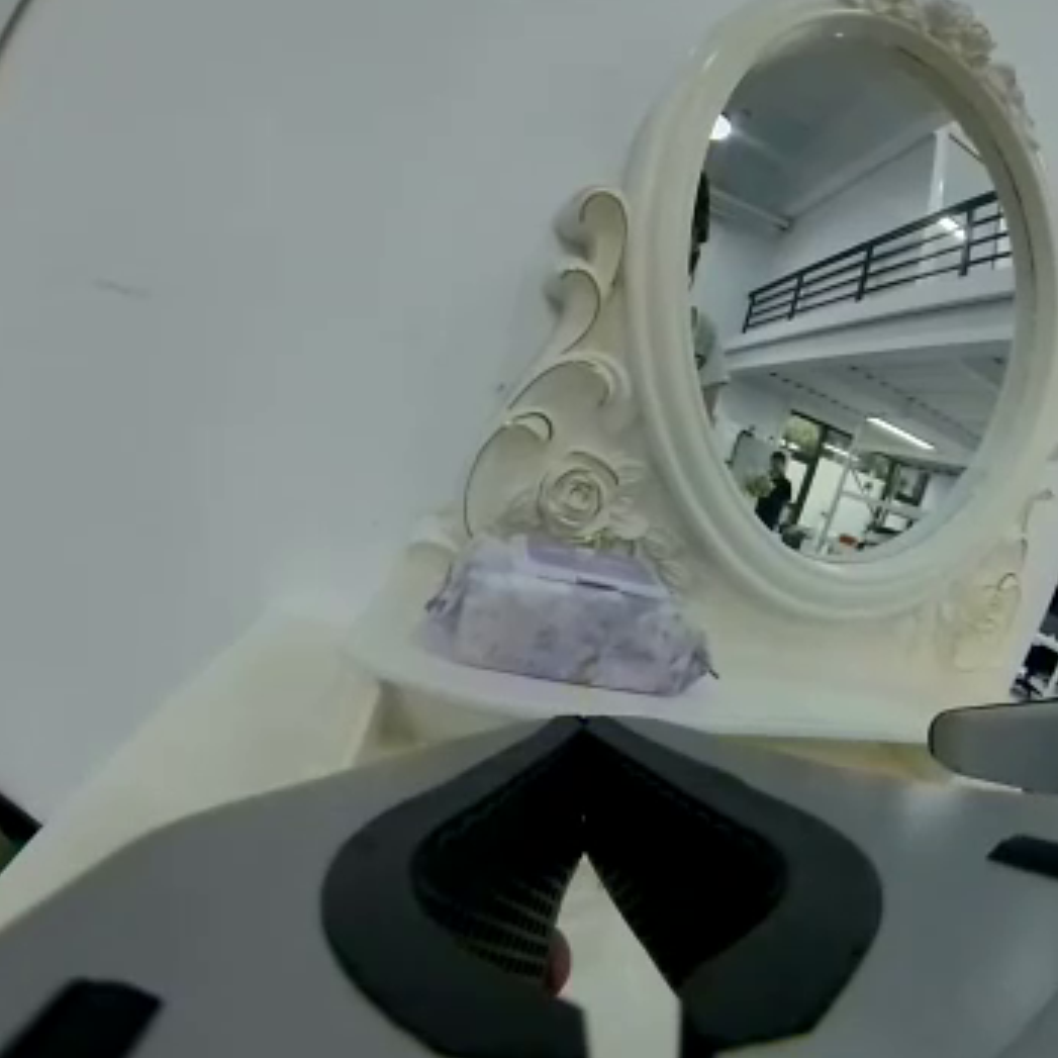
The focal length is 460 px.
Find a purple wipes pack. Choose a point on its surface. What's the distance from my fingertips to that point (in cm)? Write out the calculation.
Where the fingertips would meet: at (607, 707), depth ≈ 11.0 cm
Purple wipes pack: at (571, 619), depth ≈ 25.3 cm
Ahead = object depth − fingertip depth = 25.3 − 11.0 = 14.3 cm
Right of the fingertips ≈ -1.1 cm
Down from the fingertips ≈ 1.6 cm
Total distance = √(ahead² + right² + down²) = √(14.3² + (-1.1)² + 1.6²) = 14.4 cm
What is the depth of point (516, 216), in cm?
33.7
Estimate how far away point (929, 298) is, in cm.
332.5
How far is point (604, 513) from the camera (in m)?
0.349
